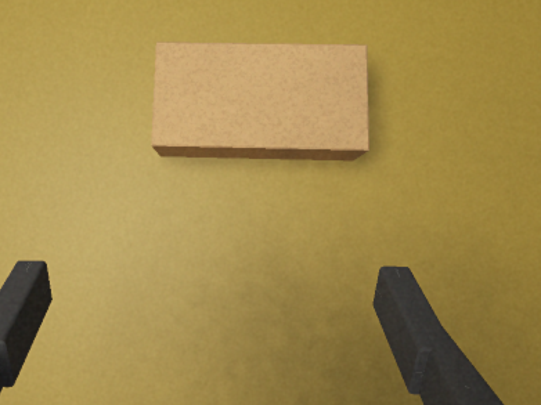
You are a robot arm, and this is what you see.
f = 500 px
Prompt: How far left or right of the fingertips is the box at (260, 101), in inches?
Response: Right by 0.9in.

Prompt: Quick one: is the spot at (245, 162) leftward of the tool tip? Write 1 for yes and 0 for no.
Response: 0

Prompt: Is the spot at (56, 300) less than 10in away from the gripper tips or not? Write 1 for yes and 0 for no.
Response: 1

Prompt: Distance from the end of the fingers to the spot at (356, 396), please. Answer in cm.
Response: Approx. 16.7cm.

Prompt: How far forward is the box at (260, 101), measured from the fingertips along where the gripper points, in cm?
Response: Approx. 12.7cm.

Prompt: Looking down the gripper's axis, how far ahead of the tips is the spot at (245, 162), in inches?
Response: Approx. 5.6in.

